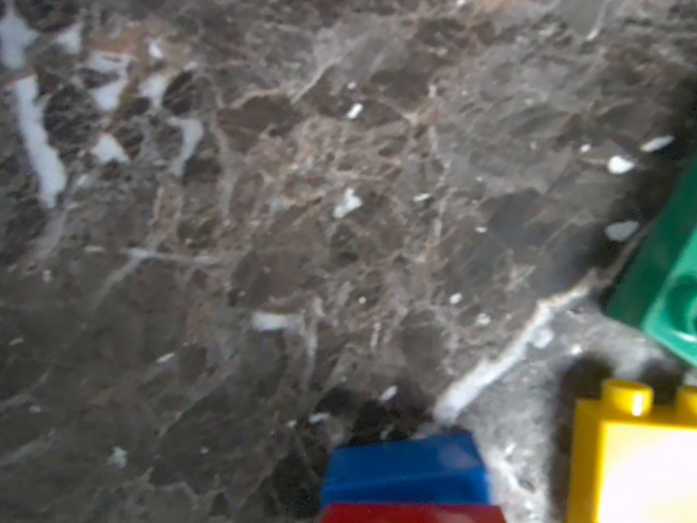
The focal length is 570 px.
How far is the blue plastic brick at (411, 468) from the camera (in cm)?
11.3
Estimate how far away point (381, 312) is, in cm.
12.4
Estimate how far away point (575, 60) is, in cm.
12.4
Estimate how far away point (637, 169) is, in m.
0.125
